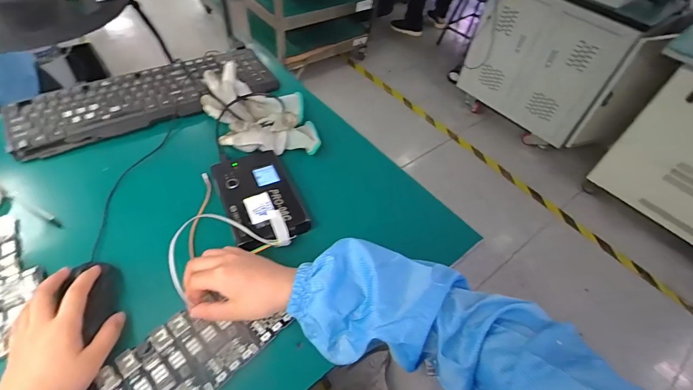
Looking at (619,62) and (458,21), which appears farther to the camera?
(458,21)

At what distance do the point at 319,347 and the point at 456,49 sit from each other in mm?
2562

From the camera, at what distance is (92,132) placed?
570 millimetres

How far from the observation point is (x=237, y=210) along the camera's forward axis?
48.6cm

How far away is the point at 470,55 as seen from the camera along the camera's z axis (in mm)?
1827

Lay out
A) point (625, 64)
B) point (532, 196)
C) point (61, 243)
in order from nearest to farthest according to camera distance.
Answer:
point (61, 243) < point (625, 64) < point (532, 196)

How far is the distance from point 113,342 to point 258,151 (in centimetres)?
32.2

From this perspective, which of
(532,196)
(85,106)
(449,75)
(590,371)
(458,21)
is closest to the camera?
(590,371)

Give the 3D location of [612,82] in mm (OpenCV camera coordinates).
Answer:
(956, -406, 1288)

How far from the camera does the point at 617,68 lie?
4.122 ft

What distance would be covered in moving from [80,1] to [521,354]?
69.0cm

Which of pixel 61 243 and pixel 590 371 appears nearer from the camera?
pixel 590 371

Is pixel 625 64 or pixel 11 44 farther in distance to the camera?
pixel 625 64

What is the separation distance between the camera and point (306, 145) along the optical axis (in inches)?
22.79

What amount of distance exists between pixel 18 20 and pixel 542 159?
210.0cm

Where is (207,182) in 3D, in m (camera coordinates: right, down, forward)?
(-0.208, -0.019, 0.537)

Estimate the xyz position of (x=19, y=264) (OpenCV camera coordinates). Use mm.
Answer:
(-401, 85, 438)

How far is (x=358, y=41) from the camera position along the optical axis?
6.887 feet

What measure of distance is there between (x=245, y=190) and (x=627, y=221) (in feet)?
6.42

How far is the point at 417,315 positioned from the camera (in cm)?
36.0

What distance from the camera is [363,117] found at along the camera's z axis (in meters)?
2.33

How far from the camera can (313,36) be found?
2137 millimetres

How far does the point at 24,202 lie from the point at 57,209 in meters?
0.05
